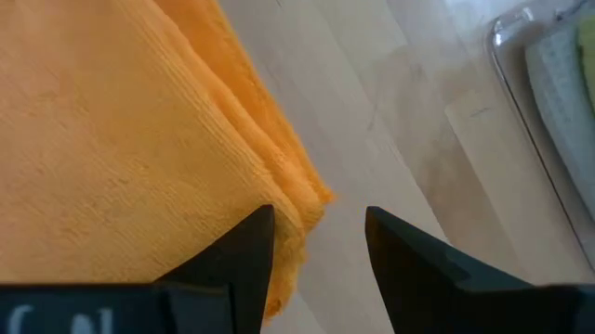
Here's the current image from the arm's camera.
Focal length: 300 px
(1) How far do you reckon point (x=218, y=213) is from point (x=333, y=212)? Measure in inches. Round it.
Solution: 3
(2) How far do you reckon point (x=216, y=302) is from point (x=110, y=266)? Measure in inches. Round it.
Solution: 3
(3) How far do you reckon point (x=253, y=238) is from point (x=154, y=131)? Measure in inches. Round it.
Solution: 2
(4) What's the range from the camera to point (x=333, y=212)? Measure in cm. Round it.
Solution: 16
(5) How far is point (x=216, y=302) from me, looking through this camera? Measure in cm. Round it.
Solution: 5
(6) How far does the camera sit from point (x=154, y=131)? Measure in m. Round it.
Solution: 0.10
